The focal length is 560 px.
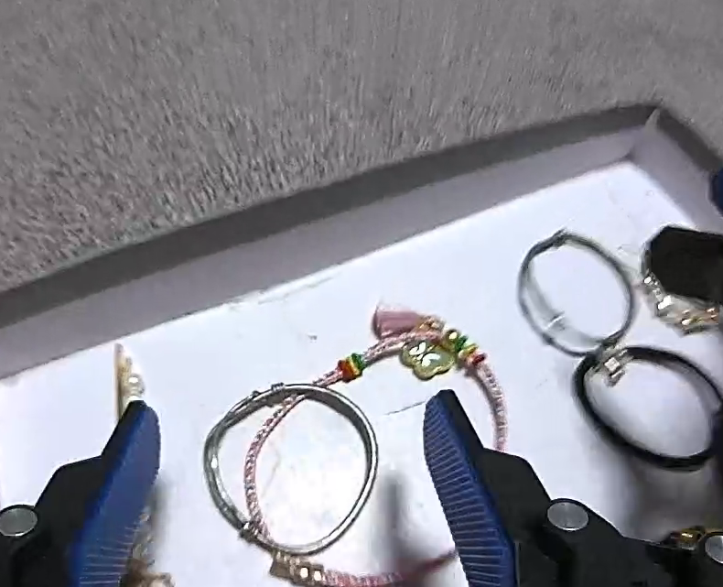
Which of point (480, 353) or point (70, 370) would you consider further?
point (480, 353)

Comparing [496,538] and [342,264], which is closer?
[496,538]

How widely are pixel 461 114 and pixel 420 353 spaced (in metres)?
0.13

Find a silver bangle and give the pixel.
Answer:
(368, 444)

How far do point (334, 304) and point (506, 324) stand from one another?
0.06 meters

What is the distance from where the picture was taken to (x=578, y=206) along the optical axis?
0.22 metres

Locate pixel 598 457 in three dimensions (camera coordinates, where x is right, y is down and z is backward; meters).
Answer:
(0.074, 0.051, -0.160)

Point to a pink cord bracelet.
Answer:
(490, 388)

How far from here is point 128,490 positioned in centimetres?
9.5

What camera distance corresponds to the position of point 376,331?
175mm

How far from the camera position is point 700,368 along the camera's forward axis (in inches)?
7.15

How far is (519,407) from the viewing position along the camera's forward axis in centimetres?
16.8

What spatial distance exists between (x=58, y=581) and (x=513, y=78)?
0.29 m

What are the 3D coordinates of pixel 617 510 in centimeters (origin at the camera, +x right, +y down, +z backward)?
(7.9, 6.6, -15.1)

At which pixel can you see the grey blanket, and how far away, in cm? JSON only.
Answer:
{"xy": [111, 78], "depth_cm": 23.6}

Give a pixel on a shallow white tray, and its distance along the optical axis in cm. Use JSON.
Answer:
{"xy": [295, 213], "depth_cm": 16.3}

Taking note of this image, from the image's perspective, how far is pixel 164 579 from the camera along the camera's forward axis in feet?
0.41

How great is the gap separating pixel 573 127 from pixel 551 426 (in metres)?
0.11

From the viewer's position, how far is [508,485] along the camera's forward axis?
90mm

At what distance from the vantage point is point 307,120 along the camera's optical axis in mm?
233

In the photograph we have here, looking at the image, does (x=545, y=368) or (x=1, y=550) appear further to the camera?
(x=545, y=368)
